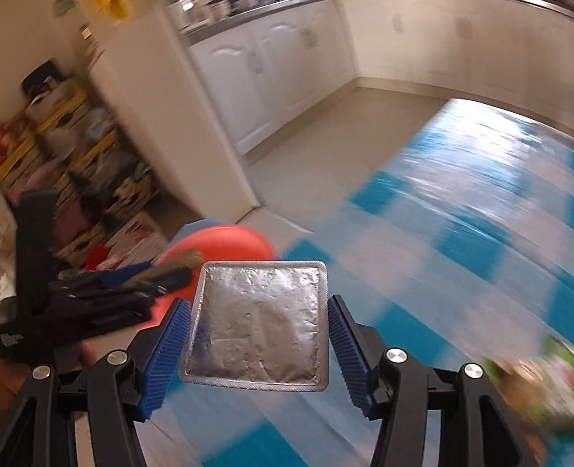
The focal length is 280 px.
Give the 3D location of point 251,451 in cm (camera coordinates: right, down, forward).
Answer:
(-1.8, 13.6, 13.4)

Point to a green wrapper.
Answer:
(562, 389)

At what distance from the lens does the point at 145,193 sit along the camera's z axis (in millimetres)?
1260

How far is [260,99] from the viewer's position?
1333 millimetres

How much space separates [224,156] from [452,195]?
0.937 metres

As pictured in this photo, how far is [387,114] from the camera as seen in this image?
1502 millimetres

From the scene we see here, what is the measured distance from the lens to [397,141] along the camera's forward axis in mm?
1303

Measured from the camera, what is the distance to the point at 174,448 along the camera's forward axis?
0.140m

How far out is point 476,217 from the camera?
20.6 cm

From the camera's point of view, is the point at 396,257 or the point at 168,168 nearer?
the point at 396,257

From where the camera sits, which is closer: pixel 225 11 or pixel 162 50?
pixel 162 50

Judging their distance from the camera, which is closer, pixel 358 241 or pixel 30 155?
pixel 358 241

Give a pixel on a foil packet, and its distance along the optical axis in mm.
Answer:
(257,324), 115 mm

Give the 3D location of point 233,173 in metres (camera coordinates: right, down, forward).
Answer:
(-0.214, -0.243, 1.096)

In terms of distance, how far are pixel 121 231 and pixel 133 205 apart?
14.6 centimetres

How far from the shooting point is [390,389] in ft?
0.217

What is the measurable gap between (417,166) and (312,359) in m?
0.243

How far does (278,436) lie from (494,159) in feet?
1.105

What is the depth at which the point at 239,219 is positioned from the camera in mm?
1230
